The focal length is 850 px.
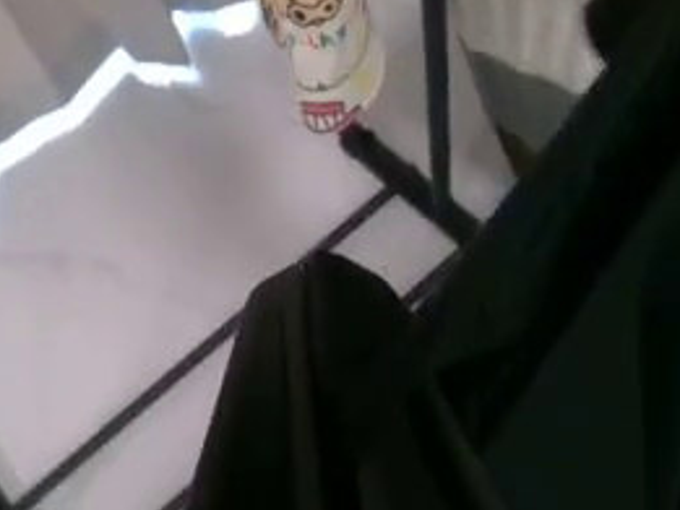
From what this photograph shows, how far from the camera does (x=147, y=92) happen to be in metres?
1.34

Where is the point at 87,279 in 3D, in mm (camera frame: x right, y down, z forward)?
(-362, 35, 1185)

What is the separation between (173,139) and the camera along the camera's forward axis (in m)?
1.29

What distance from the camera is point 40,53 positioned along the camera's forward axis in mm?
1324

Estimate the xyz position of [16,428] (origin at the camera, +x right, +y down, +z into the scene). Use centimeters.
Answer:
(-43.3, 23.2, 108.4)

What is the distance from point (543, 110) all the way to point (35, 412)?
0.73 m

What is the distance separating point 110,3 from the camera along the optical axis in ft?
4.38

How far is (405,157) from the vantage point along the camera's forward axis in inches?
48.45

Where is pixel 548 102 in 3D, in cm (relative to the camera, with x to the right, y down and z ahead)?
(21.2, -15.6, 92.0)

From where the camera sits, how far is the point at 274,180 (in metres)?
1.24

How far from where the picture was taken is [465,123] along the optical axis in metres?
1.24

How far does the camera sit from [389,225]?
1181 mm

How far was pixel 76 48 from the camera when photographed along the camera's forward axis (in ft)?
4.46

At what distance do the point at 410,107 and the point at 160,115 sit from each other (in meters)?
0.38

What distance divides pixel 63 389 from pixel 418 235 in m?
0.52
